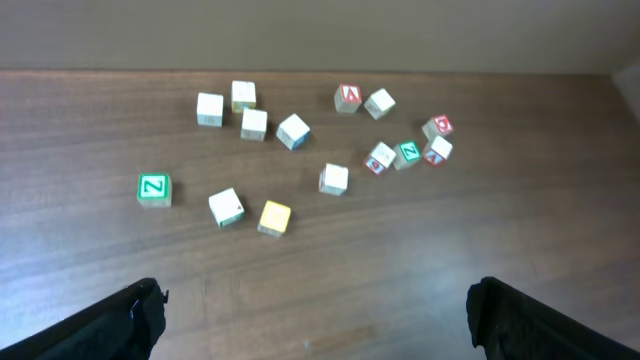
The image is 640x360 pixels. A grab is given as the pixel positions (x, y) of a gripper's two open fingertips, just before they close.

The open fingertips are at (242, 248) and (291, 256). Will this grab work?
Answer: No

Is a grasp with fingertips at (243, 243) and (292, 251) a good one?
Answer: No

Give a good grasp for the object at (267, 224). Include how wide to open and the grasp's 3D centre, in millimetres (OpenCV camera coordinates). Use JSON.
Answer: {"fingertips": [[252, 215], [292, 228]], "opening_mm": 51, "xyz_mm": [-58, 50, 395]}

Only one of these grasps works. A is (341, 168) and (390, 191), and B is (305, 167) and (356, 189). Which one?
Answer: B

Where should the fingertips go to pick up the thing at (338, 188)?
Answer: [[310, 179], [349, 190]]

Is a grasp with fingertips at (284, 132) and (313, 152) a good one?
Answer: No

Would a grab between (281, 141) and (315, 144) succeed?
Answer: No

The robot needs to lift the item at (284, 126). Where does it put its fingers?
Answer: [[274, 153], [308, 120]]

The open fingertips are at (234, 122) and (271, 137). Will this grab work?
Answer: Yes

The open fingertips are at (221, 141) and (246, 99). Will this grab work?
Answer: No

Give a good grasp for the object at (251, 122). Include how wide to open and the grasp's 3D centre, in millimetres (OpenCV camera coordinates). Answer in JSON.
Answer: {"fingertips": [[224, 142], [279, 117]], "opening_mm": 84, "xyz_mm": [-90, -68, 432]}

